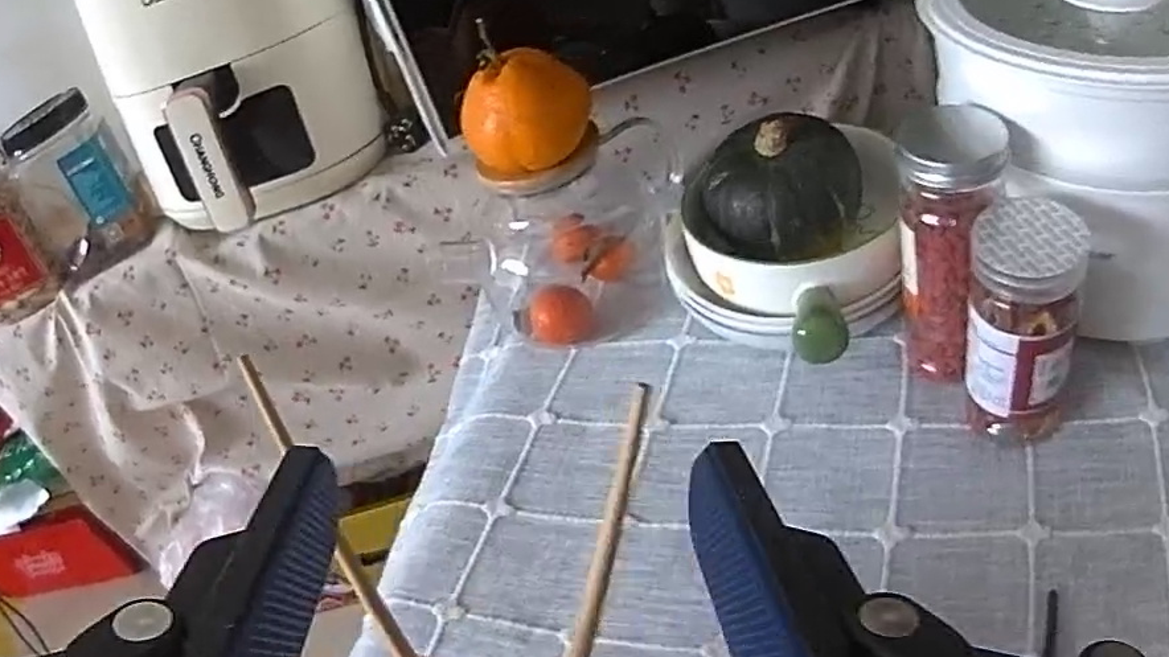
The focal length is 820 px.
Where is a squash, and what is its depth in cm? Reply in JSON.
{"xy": [779, 187], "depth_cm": 44.1}
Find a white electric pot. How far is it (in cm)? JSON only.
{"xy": [1140, 66], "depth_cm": 27.3}
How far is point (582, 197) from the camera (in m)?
0.51
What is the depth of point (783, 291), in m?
0.43
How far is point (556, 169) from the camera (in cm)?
48.6
